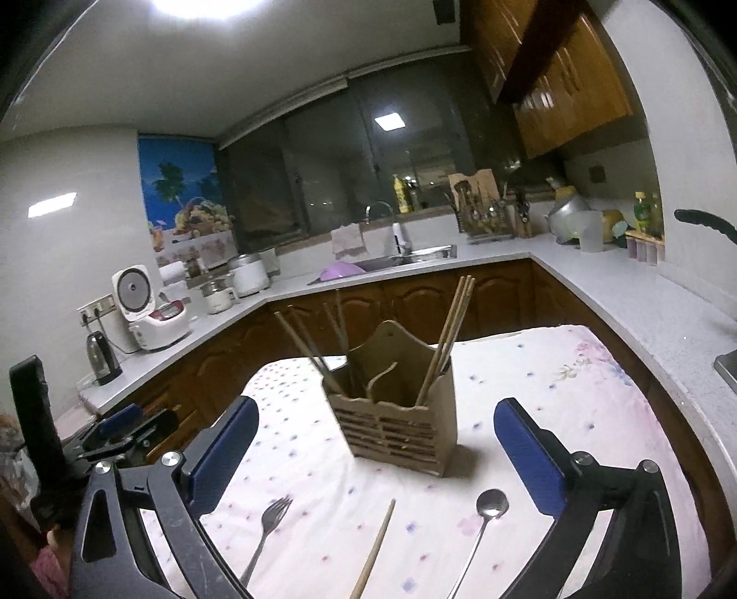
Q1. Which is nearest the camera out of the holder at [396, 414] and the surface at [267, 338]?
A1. the holder at [396, 414]

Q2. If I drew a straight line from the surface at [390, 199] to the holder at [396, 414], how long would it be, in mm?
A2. 1821 mm

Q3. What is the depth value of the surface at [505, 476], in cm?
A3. 27.6 cm

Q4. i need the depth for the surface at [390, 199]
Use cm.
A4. 186.4 cm

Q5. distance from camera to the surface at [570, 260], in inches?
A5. 32.9 in

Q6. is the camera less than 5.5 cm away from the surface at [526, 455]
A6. no

